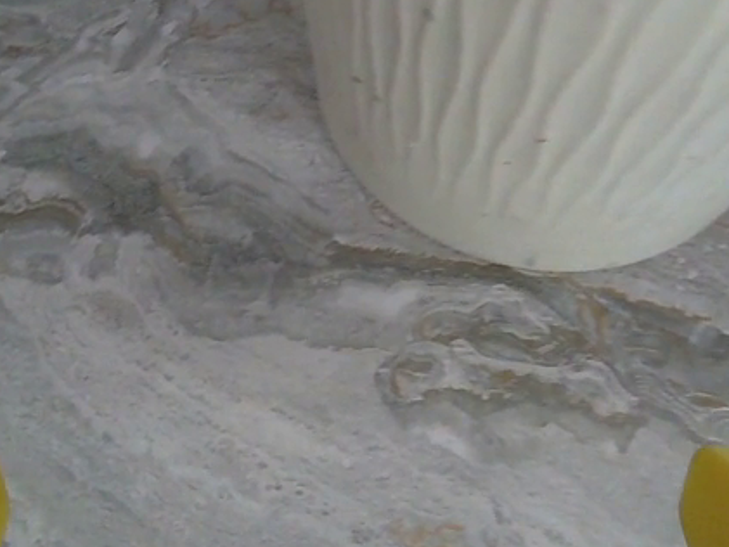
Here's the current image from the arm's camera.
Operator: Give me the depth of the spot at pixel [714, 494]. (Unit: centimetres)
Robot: Depth: 8.9 cm.
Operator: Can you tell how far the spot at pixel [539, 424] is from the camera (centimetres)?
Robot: About 27.5 cm.
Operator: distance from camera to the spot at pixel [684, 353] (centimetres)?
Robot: Maybe 28.9 cm.
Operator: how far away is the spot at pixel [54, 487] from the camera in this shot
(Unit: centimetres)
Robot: Depth: 25.9 cm.
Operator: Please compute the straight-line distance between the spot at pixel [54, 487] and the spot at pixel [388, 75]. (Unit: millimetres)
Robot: approx 198 mm
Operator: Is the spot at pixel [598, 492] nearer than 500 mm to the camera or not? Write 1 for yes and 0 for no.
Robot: 1
